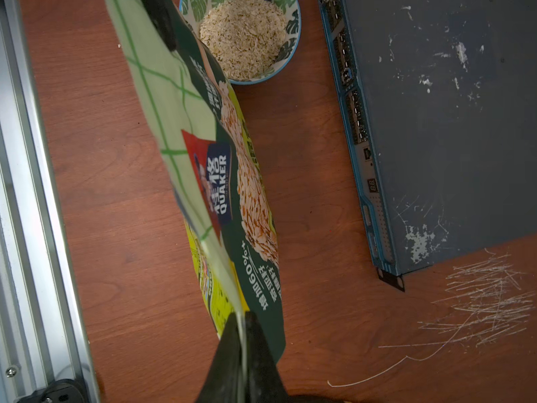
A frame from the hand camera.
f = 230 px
hand lateral shift for the leaf-patterned white bowl at (194, 15): 2.3 inches left
the leaf-patterned white bowl at (194, 15) along-axis offset from the gripper tips: 9.7 inches
